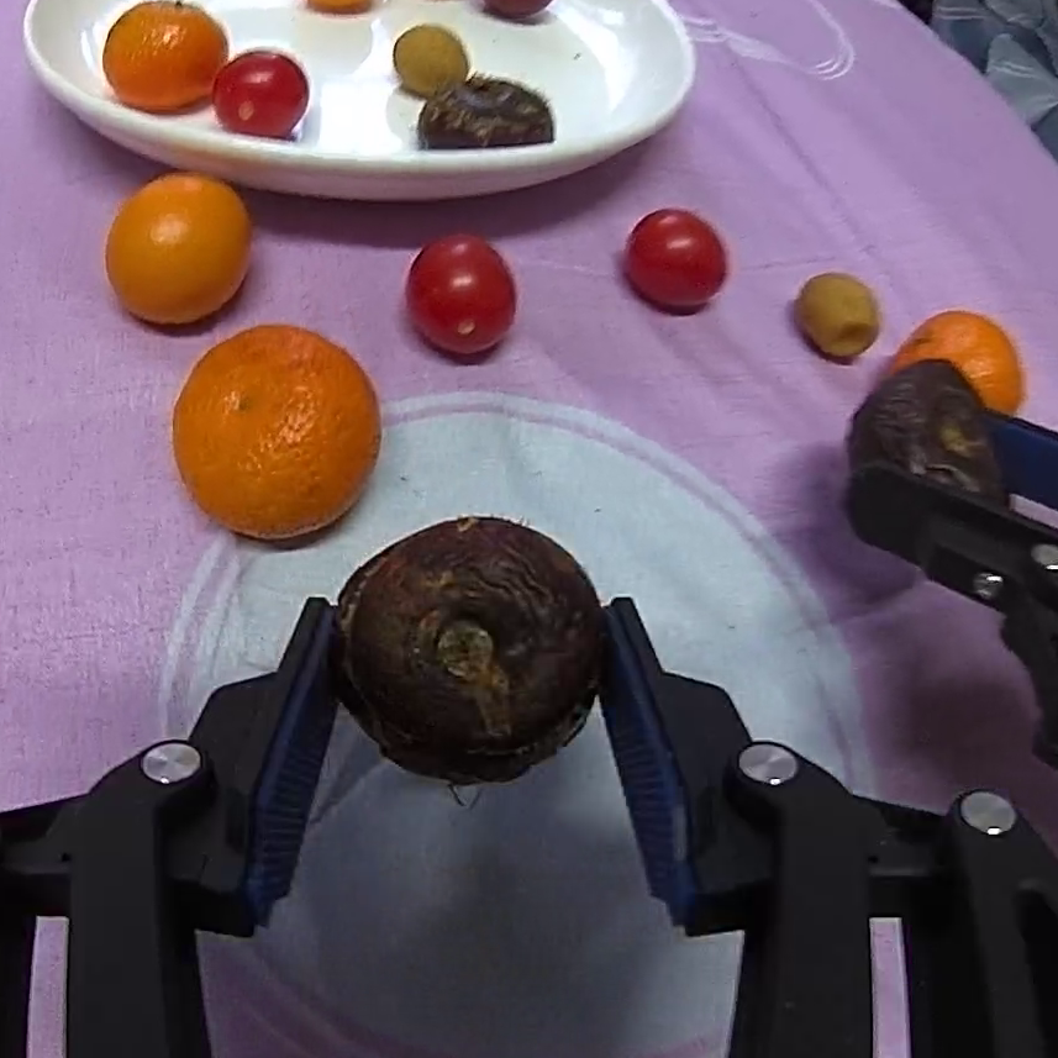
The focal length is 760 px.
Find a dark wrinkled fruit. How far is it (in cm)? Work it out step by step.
Pixel: (467, 626)
Opposite edges: (469, 519), (469, 782)
Apparent size = 782 - 519 = 263 px
Actual size ≈ 4.0 cm
Distance = focal length × actual size / apparent size = 760 × 4.0 / 263 = 11.6 cm
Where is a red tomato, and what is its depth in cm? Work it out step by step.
Pixel: (461, 291)
Opposite edges: (461, 235), (461, 354)
Apparent size = 354 - 235 = 119 px
Actual size ≈ 3.0 cm
Distance = focal length × actual size / apparent size = 760 × 3.0 / 119 = 19.2 cm
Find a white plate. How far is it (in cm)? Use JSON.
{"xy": [604, 52], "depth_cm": 29.2}
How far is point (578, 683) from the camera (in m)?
0.106
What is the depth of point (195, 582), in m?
0.153
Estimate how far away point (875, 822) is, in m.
0.069
